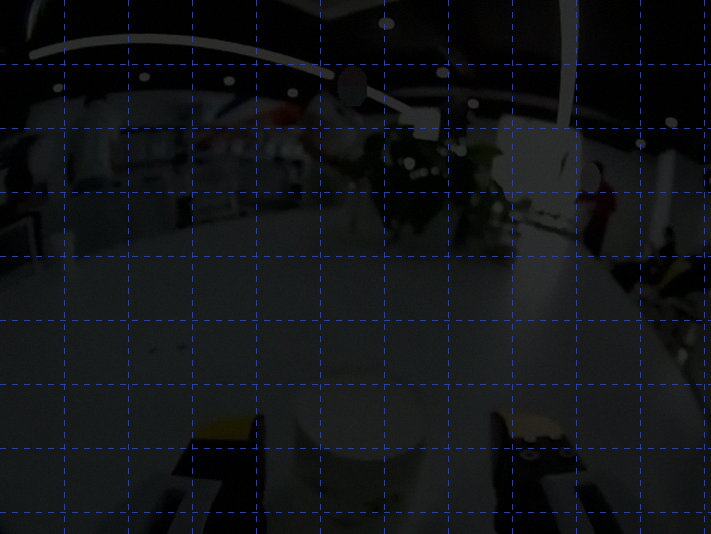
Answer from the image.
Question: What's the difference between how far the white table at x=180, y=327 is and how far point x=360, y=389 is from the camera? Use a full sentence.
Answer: The white table at x=180, y=327 is more remote from the camera than point x=360, y=389 by 16.8 cm.

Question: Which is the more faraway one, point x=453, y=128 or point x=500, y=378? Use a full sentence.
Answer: From the camera's viewpoint, the farther of point x=453, y=128 and point x=500, y=378 is point x=453, y=128.

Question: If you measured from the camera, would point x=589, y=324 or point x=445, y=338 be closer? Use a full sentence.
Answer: Between point x=589, y=324 and point x=445, y=338, the one more in the foreground is point x=445, y=338.

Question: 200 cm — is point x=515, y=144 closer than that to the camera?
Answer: No.

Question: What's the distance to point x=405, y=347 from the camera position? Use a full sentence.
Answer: The camera is separated from point x=405, y=347 by 28.1 cm.

